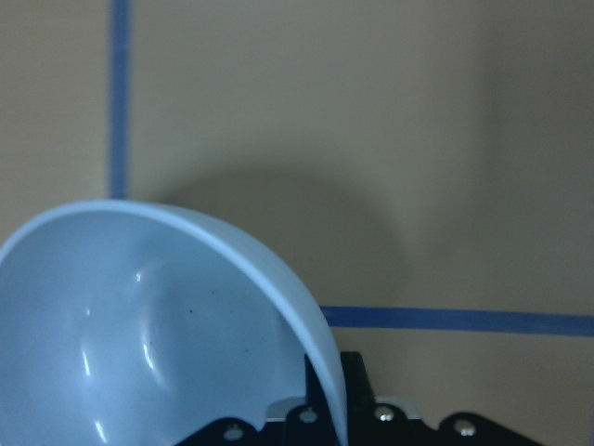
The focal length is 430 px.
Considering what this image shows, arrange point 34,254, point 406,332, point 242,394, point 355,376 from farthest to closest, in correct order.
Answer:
point 406,332, point 242,394, point 34,254, point 355,376

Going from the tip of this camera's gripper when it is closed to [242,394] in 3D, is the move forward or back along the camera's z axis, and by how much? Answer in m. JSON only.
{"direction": "forward", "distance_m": 0.024}

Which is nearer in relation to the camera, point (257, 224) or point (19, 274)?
point (19, 274)

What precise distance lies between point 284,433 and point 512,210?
14.6 cm

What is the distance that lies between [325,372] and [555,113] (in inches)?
6.03

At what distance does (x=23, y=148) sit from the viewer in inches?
8.27

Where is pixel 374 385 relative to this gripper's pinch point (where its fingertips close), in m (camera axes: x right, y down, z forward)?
(0.024, 0.020, 0.049)

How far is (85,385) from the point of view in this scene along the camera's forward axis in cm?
17.5

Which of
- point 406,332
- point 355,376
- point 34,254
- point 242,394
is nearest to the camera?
point 355,376

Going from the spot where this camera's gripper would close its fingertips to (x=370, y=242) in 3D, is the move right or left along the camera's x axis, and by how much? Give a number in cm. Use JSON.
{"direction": "right", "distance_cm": 2.1}

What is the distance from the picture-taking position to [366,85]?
0.194 meters

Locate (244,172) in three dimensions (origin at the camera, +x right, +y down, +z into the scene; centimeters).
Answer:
(-2.6, -2.5, 20.3)

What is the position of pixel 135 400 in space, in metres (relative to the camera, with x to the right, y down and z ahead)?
(-0.069, 0.074, 0.181)

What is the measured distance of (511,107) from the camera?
0.626 feet

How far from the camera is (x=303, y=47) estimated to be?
0.194 meters

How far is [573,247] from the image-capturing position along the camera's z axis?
195mm

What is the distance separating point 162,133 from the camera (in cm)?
20.4

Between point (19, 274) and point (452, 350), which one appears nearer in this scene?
point (19, 274)

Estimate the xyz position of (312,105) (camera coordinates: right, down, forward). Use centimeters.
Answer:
(0.6, -5.5, 19.7)

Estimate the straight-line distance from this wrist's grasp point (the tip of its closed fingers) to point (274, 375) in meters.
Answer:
0.032

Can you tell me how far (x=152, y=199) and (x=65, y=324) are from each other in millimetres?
68

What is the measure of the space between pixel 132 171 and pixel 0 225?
0.245 ft

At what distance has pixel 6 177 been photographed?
0.697ft

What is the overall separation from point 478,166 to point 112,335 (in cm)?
17.5

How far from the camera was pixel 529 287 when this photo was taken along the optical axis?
0.650ft

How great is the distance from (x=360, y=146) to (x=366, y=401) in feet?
0.378

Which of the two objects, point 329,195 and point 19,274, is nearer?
point 19,274
